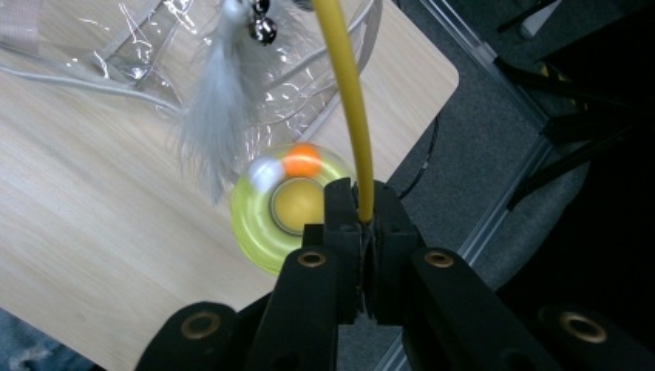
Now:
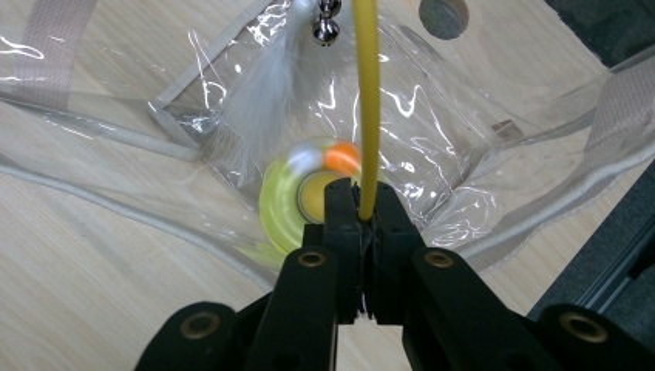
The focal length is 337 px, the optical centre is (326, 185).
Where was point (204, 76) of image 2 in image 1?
[135, 37]
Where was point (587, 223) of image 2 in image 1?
[413, 133]
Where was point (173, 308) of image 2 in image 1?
[126, 202]
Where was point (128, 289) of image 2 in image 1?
[90, 191]
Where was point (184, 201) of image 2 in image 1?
[127, 127]
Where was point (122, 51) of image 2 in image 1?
[67, 18]
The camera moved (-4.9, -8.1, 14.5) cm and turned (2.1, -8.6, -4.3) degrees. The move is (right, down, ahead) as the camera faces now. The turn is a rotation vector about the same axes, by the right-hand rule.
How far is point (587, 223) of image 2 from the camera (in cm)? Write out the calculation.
Match in image 1: (413, 133)
Lens distortion: small
Corrected for the turn = (413, 133) rotated by (-2.1, 8.6, 4.3) degrees = (472, 152)
Shift in x = 472 - 587 = -115 px
Pixels from centre = 472 - 326 = 146 px
Depth = (focal length · move right - pixels from centre · move ahead) / shift = (337 · (-4.9) - 146 · 14.5) / (-115) = (-1651.3 - 2117) / (-115) = -3768.3 / (-115) = 32.8 cm
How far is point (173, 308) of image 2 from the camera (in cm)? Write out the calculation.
Match in image 1: (126, 202)
Lens distortion: small
Corrected for the turn = (126, 202) rotated by (-2.1, 8.6, 4.3) degrees = (188, 201)
Shift in y = 201 - 308 = -107 px
Pixels from centre = 201 - 185 = 16 px
Depth = (focal length · move down - pixels from centre · move ahead) / shift = (337 · (-8.1) - 16 · 14.5) / (-107) = (-2729.7 - 232) / (-107) = -2961.7 / (-107) = 27.7 cm
